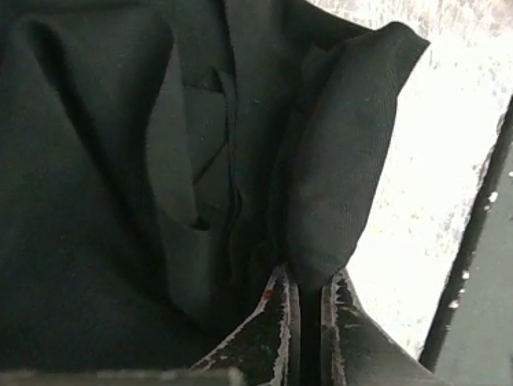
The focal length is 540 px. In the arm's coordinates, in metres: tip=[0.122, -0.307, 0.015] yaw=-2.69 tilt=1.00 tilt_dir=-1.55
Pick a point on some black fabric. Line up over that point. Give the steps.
Black fabric: pixel (129, 127)
Spot straight below the gripper: (303, 276)
Offset right in the picture ≈ -0.049 m
Offset up in the picture ≈ 0.038 m
Picture right, in the arm's axes = (cos(yaw), sin(yaw)) = (cos(-2.69), sin(-2.69)) = (-0.900, -0.436)
Picture up, in the arm's axes = (-sin(yaw), cos(yaw)) = (0.436, -0.900)
Move = offset right · picture right + offset up · picture up = -0.049 · (-0.900, -0.436) + 0.038 · (0.436, -0.900) = (0.061, -0.013) m
Target = tip + move = (0.122, -0.307) + (0.061, -0.013) = (0.183, -0.320) m
Distance to move = √(0.061² + (-0.013)²) = 0.062 m
Lined up already (within 0.02 m)? 0.062 ≥ 0.02, so no
